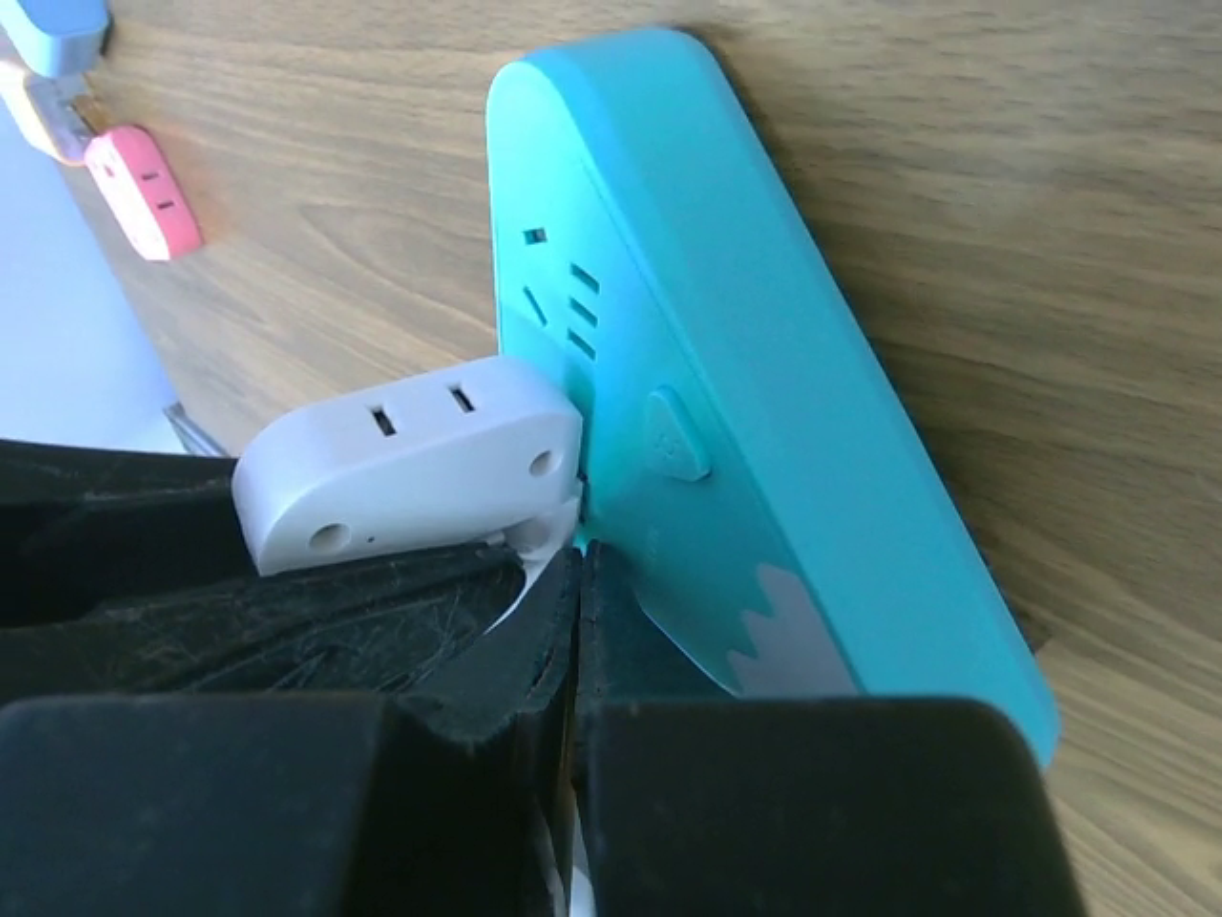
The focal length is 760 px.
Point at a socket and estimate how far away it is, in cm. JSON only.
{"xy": [770, 497], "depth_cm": 10.3}
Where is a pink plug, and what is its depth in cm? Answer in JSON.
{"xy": [134, 176], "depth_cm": 31.8}
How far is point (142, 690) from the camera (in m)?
0.089
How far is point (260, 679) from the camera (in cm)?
10.4
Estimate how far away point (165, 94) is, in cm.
28.4
